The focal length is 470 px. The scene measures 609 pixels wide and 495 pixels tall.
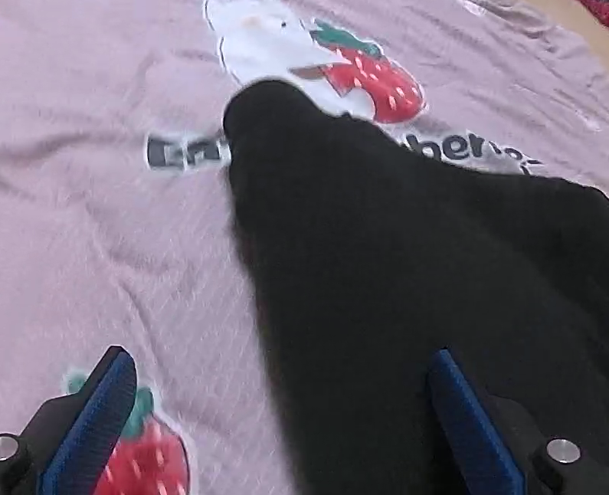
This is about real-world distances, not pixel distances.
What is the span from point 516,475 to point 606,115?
48.3 cm

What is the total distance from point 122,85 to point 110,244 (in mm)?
102

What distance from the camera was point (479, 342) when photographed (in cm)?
14.9

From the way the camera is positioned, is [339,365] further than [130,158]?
No

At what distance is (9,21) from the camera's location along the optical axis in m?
0.23

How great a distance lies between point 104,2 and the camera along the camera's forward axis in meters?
0.27

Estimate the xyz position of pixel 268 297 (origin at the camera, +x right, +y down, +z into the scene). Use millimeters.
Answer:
(-14, 19, 179)

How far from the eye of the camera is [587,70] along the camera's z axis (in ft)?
1.58

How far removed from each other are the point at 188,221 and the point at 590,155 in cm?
33.5

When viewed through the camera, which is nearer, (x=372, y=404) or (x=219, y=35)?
(x=372, y=404)

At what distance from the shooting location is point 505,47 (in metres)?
0.43

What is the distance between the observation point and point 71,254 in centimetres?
17.4

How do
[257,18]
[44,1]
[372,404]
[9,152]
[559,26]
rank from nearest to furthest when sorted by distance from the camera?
[372,404], [9,152], [44,1], [257,18], [559,26]

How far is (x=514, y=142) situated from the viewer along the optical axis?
12.24 inches

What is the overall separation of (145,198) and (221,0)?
195 mm

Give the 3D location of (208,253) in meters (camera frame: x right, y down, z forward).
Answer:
(-0.040, 0.002, 0.194)

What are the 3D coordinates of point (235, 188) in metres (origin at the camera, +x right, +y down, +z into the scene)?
(-0.031, -0.026, 0.207)

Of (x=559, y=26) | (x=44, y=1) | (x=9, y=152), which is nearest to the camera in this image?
(x=9, y=152)

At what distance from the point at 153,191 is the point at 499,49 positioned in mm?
380

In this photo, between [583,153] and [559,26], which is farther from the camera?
[559,26]

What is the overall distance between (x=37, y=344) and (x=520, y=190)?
214 mm

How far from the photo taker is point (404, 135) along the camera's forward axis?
274 mm

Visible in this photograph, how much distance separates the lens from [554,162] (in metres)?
0.31
